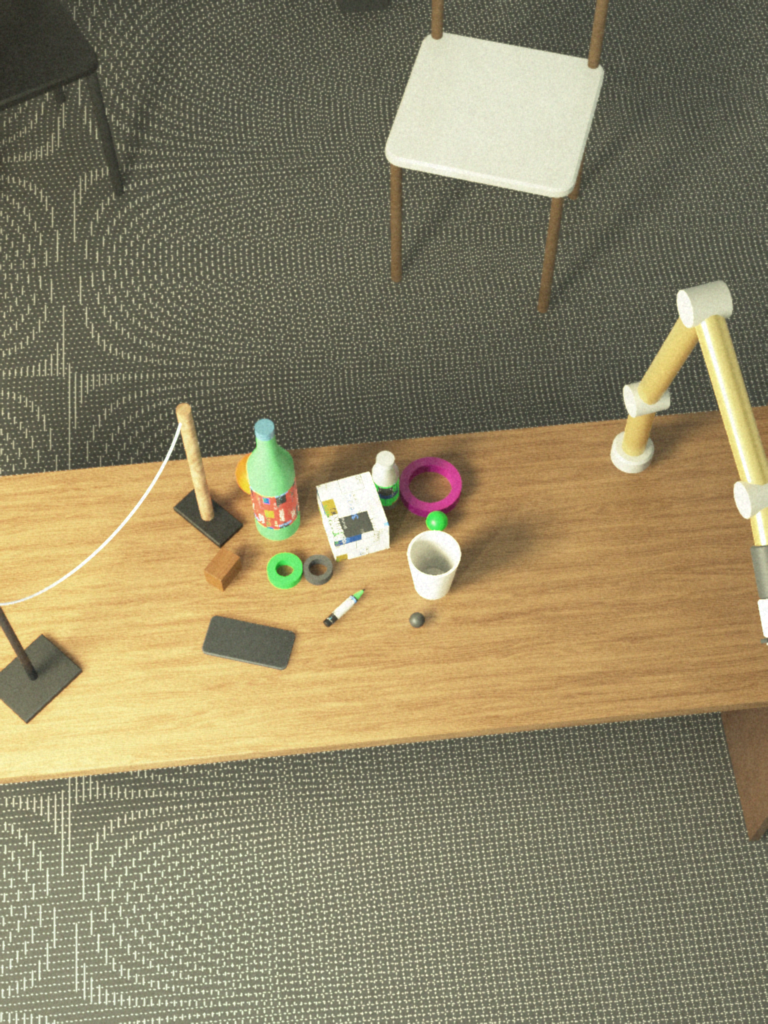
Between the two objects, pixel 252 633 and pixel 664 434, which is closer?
pixel 252 633

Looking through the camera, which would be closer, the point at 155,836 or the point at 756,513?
the point at 756,513

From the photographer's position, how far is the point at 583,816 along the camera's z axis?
10.193 feet

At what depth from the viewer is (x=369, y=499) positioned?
8.171 ft

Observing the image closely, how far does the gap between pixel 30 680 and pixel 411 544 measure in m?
0.653

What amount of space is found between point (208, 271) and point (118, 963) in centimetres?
173.3

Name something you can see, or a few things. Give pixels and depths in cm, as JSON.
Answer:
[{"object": "block", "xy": [223, 569], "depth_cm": 247.0}, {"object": "box", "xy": [353, 516], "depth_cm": 247.5}]

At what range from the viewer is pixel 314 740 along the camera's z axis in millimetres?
2368

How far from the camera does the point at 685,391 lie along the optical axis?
3.620 metres

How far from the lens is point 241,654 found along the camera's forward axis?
7.979 ft

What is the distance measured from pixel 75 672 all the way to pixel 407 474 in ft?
2.134

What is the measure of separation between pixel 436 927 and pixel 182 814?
0.576m

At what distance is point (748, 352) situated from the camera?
3.674 meters

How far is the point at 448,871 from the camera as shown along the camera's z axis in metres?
3.053

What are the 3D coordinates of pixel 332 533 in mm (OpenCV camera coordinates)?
(-85, 35, 2460)

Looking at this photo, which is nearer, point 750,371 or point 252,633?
point 252,633

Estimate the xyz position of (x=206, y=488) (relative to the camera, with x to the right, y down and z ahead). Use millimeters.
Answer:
(-293, -39, 2461)

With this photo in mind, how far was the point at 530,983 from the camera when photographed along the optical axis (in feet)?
9.656
